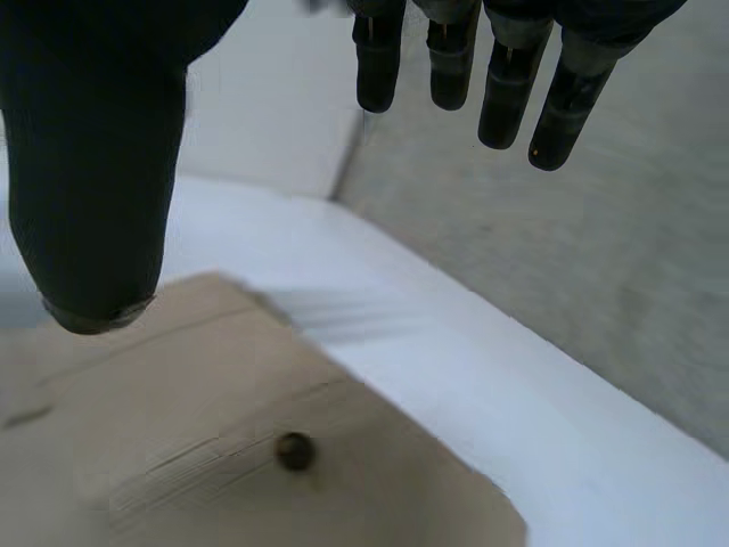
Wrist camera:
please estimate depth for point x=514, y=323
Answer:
66.2 centimetres.
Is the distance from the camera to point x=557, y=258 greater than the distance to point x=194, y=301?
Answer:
Yep.
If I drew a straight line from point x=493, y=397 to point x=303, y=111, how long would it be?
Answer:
61.4 centimetres.
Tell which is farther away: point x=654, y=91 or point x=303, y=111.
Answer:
Point x=303, y=111.
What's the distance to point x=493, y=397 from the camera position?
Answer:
42.8 centimetres.
